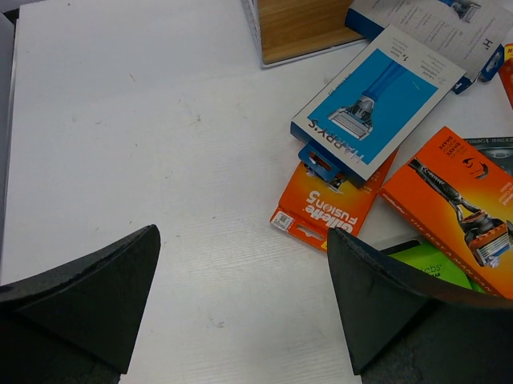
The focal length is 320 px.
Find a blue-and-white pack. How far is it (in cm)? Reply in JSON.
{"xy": [358, 119], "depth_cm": 36.5}
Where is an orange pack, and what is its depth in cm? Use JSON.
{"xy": [450, 191], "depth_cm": 31.3}
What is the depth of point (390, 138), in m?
0.355
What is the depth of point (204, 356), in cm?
36.5
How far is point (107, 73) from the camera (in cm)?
48.8
